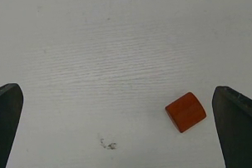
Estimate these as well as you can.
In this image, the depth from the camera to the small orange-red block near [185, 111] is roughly 305 millimeters.
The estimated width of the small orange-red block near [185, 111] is 31 millimeters.
